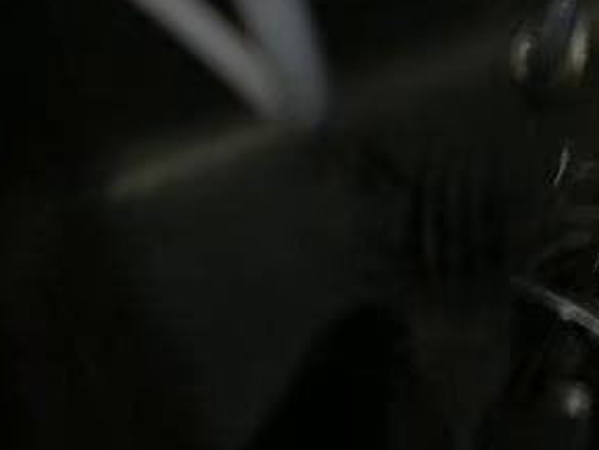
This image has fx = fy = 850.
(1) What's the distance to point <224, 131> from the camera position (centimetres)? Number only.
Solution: 39.0
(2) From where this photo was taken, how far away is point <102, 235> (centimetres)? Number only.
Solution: 36.4
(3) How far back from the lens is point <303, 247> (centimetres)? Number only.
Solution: 37.4
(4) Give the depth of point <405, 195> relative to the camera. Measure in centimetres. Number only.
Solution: 39.0
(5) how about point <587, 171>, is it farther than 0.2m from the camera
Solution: Yes.
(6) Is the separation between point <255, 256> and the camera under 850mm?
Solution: Yes.
